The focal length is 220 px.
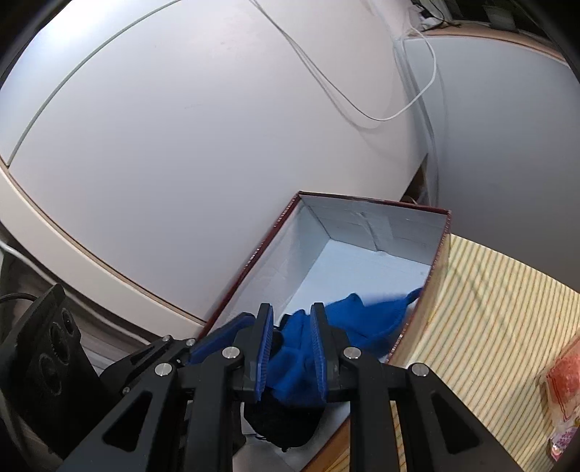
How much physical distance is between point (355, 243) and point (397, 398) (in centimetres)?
25.3

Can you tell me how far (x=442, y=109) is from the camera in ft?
1.129

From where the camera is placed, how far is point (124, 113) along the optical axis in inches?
5.08

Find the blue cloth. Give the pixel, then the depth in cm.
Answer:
(363, 320), 21.2 cm

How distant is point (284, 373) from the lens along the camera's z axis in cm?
20.0

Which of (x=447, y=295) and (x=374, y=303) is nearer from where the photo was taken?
(x=447, y=295)

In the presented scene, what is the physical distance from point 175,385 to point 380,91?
0.457 m

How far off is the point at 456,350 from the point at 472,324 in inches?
1.31

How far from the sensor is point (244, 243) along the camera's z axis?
26.1 centimetres

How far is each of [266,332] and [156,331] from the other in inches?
7.69

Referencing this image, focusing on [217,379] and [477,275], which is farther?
[477,275]

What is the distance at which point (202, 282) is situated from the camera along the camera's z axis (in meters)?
0.242

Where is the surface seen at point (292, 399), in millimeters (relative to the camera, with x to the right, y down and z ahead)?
(3, 148, 186)

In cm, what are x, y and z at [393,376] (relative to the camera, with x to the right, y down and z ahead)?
(3.9, 4.7, 6.7)

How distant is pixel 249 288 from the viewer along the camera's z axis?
26.2 cm

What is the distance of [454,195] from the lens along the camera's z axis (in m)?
0.521

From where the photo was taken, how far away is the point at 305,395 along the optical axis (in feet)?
0.617

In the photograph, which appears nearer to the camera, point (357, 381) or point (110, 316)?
point (357, 381)
